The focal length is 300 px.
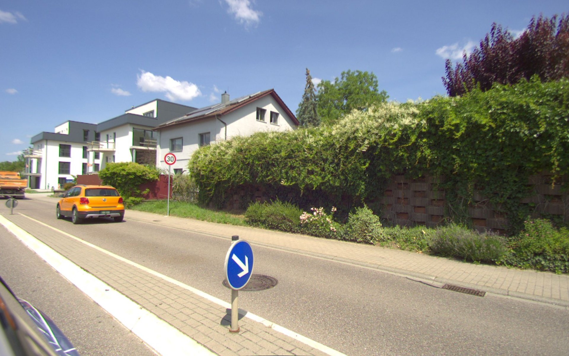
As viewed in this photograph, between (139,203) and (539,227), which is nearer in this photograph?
(539,227)

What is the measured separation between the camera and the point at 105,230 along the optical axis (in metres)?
9.69

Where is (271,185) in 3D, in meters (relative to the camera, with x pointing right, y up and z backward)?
(-0.35, -0.32, -11.35)

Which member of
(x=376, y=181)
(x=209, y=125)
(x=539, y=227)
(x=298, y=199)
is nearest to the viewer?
(x=539, y=227)

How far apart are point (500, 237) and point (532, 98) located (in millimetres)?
2724

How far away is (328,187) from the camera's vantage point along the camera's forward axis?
9.22m

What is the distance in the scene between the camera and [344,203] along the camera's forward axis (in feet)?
30.6

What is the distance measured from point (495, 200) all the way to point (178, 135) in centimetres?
2752

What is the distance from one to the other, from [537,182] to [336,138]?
15.7ft

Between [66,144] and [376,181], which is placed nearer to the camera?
[376,181]

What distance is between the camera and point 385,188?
8.58 meters

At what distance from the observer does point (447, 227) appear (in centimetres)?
725

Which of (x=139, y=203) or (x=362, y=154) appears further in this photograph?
(x=139, y=203)

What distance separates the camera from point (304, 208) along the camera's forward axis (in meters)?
10.4

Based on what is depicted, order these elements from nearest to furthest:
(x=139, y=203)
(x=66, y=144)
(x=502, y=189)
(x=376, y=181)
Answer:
1. (x=502, y=189)
2. (x=376, y=181)
3. (x=139, y=203)
4. (x=66, y=144)

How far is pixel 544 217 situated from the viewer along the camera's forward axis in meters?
6.31

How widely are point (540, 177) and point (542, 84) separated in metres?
1.92

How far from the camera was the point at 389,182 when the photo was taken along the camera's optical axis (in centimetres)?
830

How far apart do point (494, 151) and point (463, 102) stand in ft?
4.22

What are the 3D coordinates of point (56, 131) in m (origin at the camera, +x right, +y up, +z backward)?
(-52.00, 10.24, -68.74)

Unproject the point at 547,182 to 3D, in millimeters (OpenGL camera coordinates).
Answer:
(5651, -100, -6250)

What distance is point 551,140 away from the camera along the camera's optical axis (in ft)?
18.9

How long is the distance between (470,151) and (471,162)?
0.83ft
